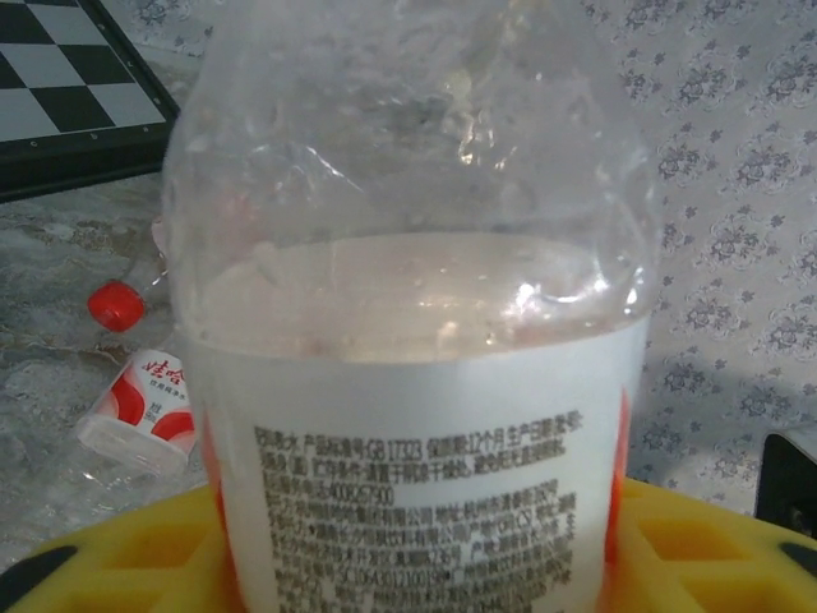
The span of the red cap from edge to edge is 2.9 centimeters.
